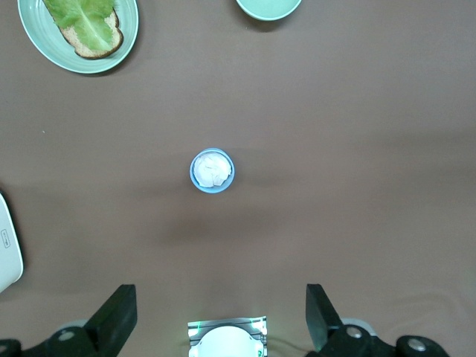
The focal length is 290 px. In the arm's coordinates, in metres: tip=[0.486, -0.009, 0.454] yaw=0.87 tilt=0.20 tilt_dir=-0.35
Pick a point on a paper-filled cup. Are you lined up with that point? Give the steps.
Paper-filled cup: pixel (213, 169)
Going straight down, the gripper lands at: (219, 158)
Gap right in the image ≈ -0.012 m
Gap up in the image ≈ -0.022 m
Image right, in the arm's axes = (cos(yaw), sin(yaw)) = (cos(0.87), sin(0.87)) = (0.645, 0.764)
Image up, in the arm's axes = (-sin(yaw), cos(yaw)) = (-0.764, 0.645)
Move = gap right · image right + gap up · image up = -0.012 · (0.645, 0.764) + (-0.022) · (-0.764, 0.645) = (0.009, -0.023) m
Target = tip + move = (0.486, -0.009) + (0.009, -0.023) = (0.495, -0.032) m
Distance to move = √(0.009² + (-0.023)²) = 0.025 m
Lined up (within 0.02 m)? 0.025 ≥ 0.02, so no
